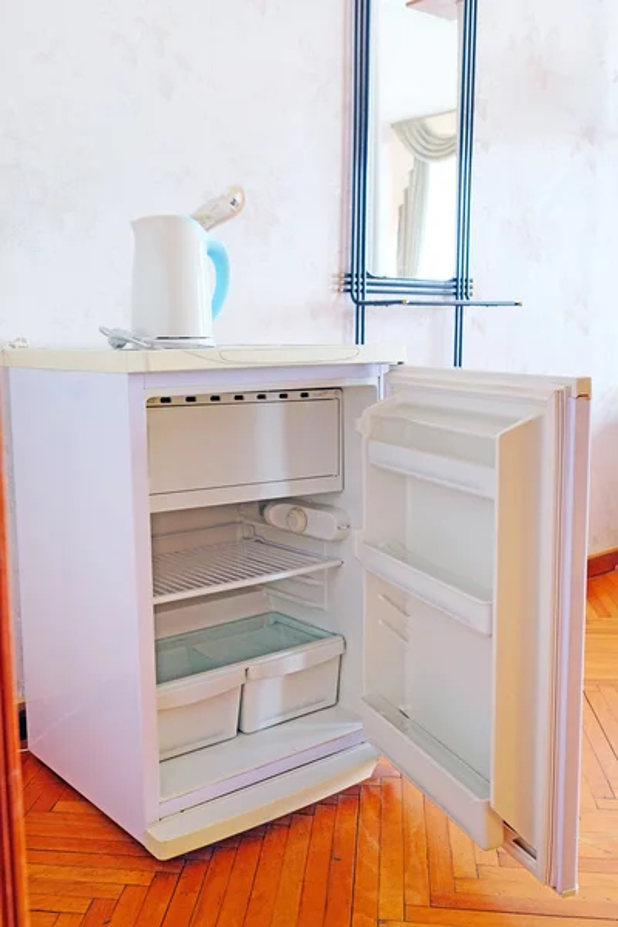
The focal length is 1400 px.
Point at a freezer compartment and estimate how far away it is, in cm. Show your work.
Location: (243, 447)
Edges: (149, 456), (340, 436)
Size in pixels = sqrt((340 - 149)**2 + (456 - 436)**2) = 192 px
Actual size ~ 32.6 cm
Distance from the camera = focal length * actual size / size in pixels = 1400 * 32.6 / 192 = 237.7 cm
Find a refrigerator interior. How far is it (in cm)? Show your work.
Location: (254, 590)
Edges: (223, 794), (343, 390)
Size in pixels = sqrt((343 - 223)**2 + (794 - 390)**2) = 421 px
Actual size ~ 76.9 cm
Distance from the camera = focal length * actual size / size in pixels = 1400 * 76.9 / 421 = 255.7 cm
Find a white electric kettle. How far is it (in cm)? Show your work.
Location: (176, 281)
Edges: (173, 215), (179, 345)
Size in pixels = sqrt((179 - 173)**2 + (345 - 215)**2) = 130 px
Actual size ~ 21.6 cm
Distance from the camera = focal length * actual size / size in pixels = 1400 * 21.6 / 130 = 232.6 cm
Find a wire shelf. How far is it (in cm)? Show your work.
Location: (229, 567)
Edges: (153, 578), (339, 560)
Size in pixels = sqrt((339 - 153)**2 + (578 - 560)**2) = 187 px
Actual size ~ 33.5 cm
Distance from the camera = focal length * actual size / size in pixels = 1400 * 33.5 / 187 = 250.8 cm
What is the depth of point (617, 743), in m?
2.62
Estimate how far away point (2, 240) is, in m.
2.49
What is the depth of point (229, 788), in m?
2.31
